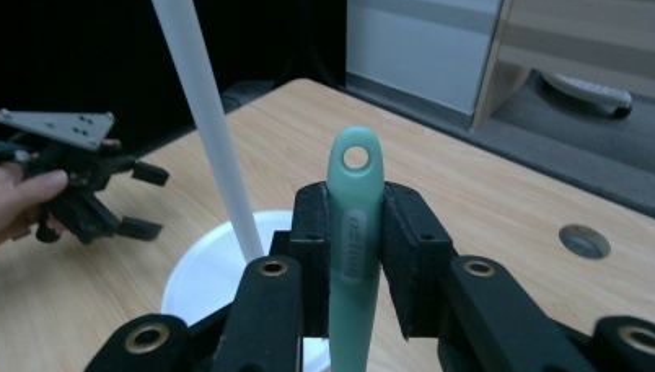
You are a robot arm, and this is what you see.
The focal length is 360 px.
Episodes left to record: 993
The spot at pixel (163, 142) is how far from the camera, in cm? The camera is 159.7 cm from the spot at pixel (163, 142).
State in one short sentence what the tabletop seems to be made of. The tabletop seems to be made of light wood or a wood-look laminate.
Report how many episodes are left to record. 993 episodes
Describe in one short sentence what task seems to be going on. A gripper is holding up a utensil by its handle over a table.
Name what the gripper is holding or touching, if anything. A green utensil handle
